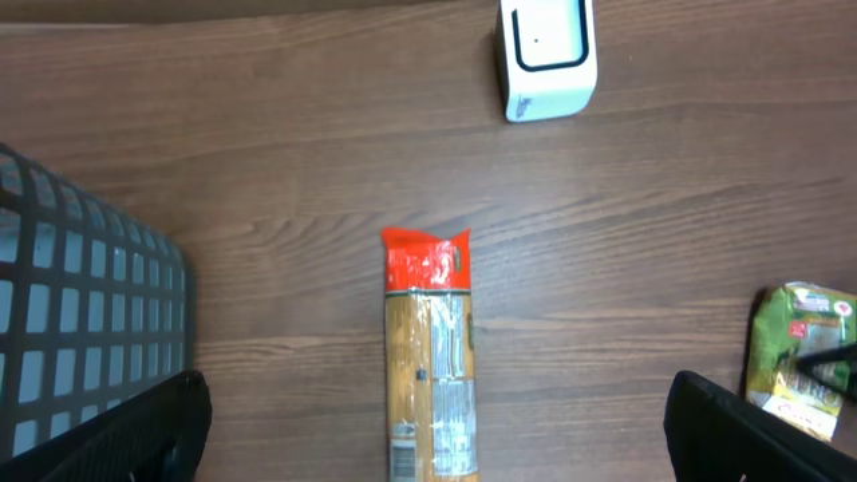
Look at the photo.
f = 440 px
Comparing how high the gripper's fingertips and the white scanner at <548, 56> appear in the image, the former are lower.
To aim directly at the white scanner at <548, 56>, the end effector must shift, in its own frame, up.
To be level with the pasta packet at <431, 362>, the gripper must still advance 24.2 centimeters.
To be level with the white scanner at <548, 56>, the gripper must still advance 39.6 centimeters.
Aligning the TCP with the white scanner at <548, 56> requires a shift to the right.
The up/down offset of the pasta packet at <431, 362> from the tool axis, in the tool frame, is 20.4 centimeters down.
